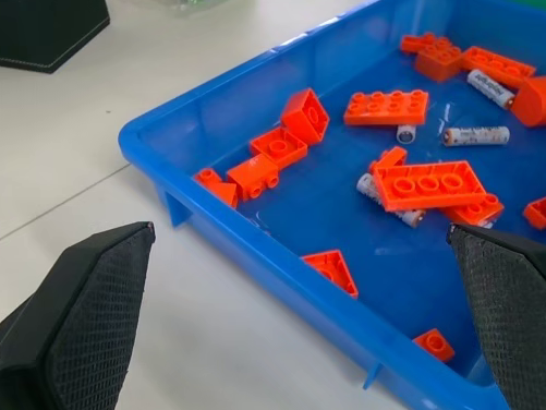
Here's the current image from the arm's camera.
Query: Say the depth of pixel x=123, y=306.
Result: Approximately 8.2 centimetres.
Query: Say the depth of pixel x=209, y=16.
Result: Approximately 48.7 centimetres.
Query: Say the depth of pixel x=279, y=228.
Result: Approximately 26.4 centimetres.
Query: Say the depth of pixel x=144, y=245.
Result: Approximately 9.5 centimetres.
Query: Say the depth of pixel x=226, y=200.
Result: Approximately 26.1 centimetres.
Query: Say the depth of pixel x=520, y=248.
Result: Approximately 8.0 centimetres.
